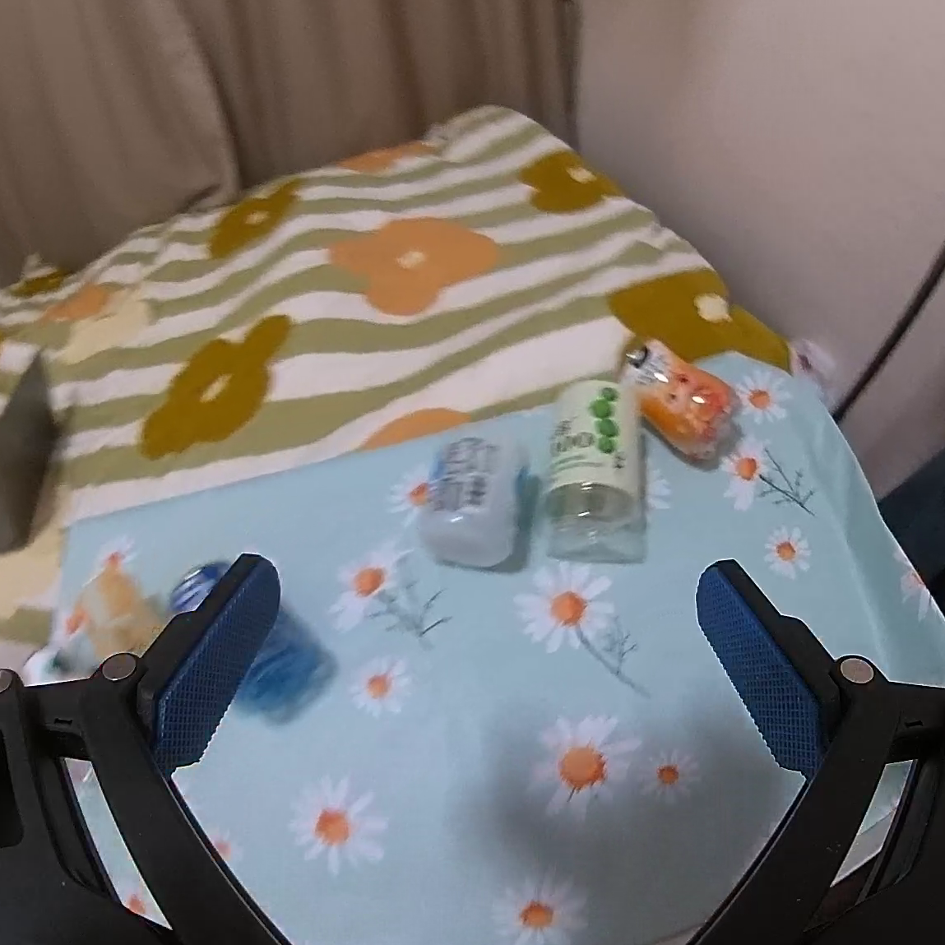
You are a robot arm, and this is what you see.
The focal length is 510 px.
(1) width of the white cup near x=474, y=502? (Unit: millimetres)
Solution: Just about 60 mm.
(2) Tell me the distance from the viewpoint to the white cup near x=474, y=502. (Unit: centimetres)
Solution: That's 29.2 cm.
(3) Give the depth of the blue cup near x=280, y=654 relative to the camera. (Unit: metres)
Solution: 0.248 m from the camera.
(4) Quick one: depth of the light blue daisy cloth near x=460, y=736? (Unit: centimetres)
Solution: Maybe 25.7 cm.
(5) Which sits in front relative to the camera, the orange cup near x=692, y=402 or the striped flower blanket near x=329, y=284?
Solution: Looks like the orange cup.
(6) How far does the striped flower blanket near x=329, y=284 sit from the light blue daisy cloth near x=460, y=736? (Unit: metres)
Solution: Approximately 0.715 m.
